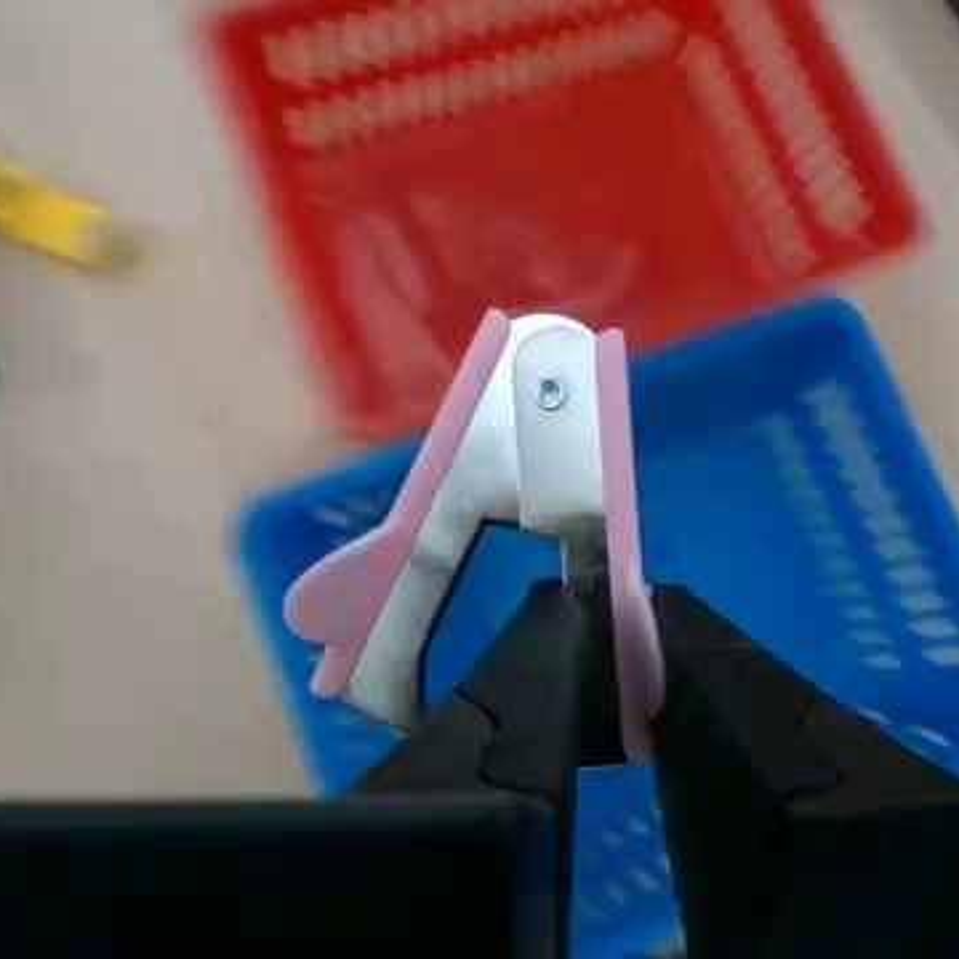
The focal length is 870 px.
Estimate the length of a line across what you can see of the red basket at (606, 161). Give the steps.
True size ≈ 15.9 cm
Edge pixels: (285, 233), (829, 45)
Apparent size = √((829 - 285)² + (233 - 45)²) = 576 px
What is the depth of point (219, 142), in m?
0.257
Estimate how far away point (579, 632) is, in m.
0.090
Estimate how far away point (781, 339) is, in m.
0.216
